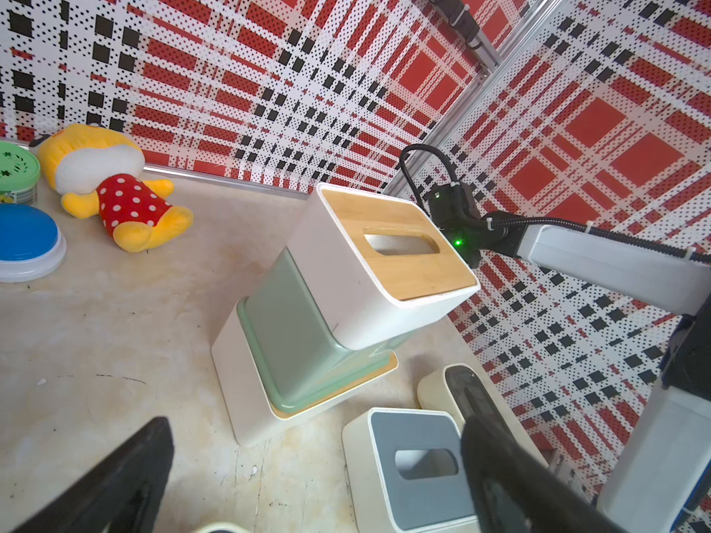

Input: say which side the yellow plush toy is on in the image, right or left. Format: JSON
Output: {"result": "left"}
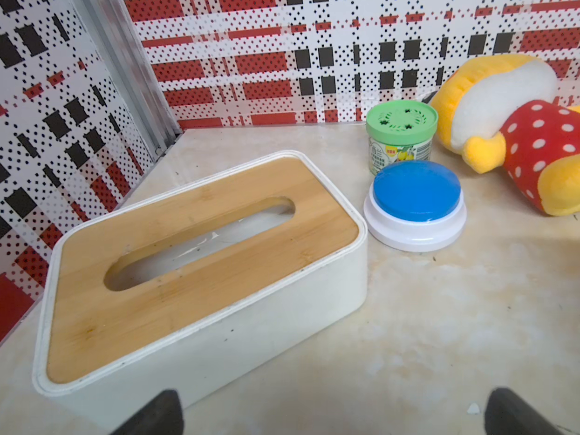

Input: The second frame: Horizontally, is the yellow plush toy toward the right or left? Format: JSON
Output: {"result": "right"}
